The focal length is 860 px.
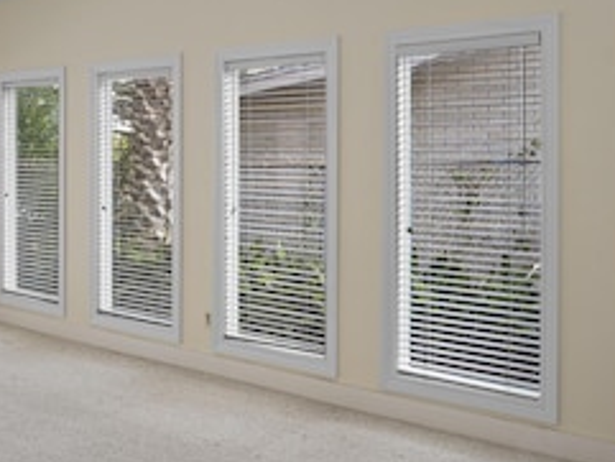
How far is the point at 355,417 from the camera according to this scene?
15.8 feet

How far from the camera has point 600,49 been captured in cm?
410

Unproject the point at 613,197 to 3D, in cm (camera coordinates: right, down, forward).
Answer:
(133, -16, 411)

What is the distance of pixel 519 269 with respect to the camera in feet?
14.5

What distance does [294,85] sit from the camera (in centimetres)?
510

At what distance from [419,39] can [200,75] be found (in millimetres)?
1536

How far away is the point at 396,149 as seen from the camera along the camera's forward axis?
15.4ft

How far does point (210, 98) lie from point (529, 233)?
2.13m

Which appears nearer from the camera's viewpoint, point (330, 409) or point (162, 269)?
point (330, 409)

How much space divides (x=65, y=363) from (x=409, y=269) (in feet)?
7.86

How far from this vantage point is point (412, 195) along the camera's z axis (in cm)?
470

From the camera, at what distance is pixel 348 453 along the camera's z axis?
4229mm

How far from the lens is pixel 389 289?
4756 mm

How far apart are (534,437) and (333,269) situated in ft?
4.30

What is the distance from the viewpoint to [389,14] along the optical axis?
4669 mm

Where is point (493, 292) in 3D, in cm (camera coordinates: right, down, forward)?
(89, 29, 448)

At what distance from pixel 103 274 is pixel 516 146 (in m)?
3.10

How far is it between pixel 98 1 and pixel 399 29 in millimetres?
2460

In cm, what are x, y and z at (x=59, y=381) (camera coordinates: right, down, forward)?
(-152, 92, 516)
